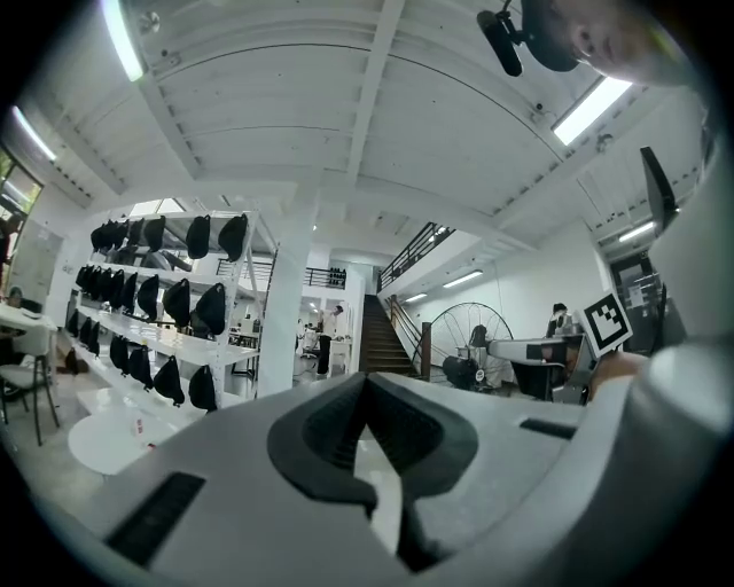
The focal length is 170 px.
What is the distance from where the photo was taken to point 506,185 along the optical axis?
1.517 meters

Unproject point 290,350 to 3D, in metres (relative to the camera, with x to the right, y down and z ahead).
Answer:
(-0.558, 0.467, 1.213)

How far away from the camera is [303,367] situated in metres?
4.117

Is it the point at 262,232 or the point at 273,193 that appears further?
the point at 273,193

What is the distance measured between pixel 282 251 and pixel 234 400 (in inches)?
49.95

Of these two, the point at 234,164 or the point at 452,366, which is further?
the point at 234,164

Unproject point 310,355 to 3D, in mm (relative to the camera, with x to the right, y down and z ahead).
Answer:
(-1858, 2317, 5582)

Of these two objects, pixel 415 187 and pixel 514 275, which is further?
pixel 514 275

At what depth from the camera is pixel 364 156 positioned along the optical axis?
4.906 ft

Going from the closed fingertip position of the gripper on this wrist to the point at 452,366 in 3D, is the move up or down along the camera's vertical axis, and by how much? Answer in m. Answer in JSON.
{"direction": "down", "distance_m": 0.410}

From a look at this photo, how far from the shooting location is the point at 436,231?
4.003 m

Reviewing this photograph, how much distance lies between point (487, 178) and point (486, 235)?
917mm

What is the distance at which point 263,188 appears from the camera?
5.163ft

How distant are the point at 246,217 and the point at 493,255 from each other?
13.816 feet

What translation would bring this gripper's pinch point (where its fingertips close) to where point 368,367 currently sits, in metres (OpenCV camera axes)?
(0.091, 1.691, 3.513)

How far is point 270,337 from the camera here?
46.14 inches

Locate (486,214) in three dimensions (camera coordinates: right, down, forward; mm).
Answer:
(1795, -1085, 2105)

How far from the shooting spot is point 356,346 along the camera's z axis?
331.4cm

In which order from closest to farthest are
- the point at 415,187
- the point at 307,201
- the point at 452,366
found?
1. the point at 452,366
2. the point at 307,201
3. the point at 415,187

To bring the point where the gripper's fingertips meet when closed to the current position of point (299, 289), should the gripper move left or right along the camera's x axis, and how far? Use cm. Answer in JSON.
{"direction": "left", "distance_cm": 53.2}

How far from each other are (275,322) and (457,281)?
13.424ft

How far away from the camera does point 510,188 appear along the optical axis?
154.2 cm

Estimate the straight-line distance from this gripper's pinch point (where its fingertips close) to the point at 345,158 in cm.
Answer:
200.3

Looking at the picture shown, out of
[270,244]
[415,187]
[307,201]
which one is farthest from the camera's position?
[415,187]

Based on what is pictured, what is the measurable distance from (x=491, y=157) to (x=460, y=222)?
0.893 metres

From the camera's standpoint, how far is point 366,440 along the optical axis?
4.050ft

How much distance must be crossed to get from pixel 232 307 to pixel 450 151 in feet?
7.110
